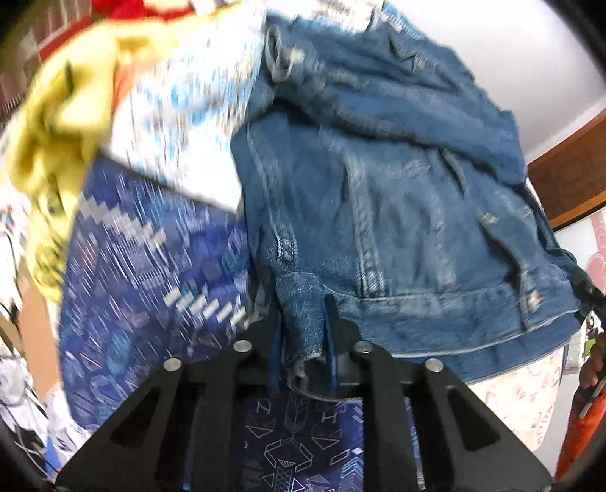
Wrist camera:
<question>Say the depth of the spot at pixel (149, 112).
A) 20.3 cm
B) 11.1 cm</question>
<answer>B</answer>
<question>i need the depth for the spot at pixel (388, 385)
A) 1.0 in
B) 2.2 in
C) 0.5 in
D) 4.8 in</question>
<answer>B</answer>
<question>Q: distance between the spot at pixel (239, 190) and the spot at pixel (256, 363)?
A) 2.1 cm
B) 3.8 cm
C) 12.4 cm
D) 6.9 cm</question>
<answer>C</answer>
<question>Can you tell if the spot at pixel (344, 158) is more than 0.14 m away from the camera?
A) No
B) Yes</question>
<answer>B</answer>
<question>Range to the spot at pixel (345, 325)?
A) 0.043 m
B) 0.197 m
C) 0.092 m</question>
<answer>C</answer>
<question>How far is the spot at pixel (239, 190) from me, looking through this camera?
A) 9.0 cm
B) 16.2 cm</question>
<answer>B</answer>
